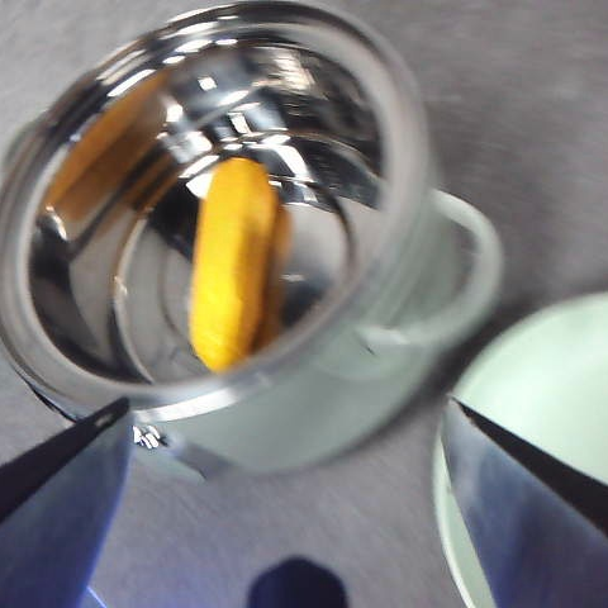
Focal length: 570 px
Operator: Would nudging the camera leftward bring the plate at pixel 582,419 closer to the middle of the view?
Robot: no
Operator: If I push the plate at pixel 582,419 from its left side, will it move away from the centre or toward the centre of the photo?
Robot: away from the centre
